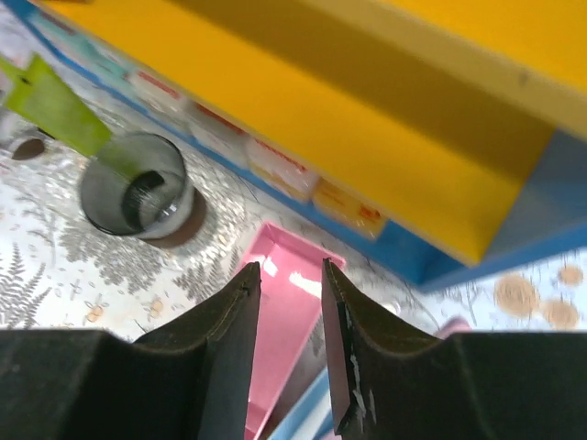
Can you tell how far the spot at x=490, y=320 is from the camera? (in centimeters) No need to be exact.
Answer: 33 cm.
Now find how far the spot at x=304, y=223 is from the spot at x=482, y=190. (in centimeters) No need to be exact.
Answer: 18 cm.
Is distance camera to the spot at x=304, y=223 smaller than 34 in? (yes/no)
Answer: Yes.
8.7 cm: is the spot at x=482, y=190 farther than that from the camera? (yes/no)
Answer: Yes.
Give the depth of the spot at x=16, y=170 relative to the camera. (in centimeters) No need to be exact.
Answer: 40 cm.
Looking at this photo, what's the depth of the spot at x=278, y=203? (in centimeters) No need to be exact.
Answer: 37 cm.
